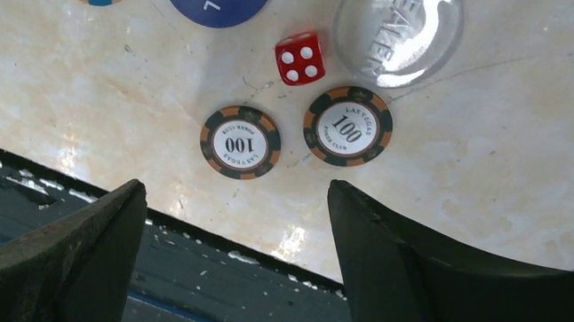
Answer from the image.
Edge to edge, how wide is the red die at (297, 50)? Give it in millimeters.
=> 17 mm
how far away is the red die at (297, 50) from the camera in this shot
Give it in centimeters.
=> 14.9 cm
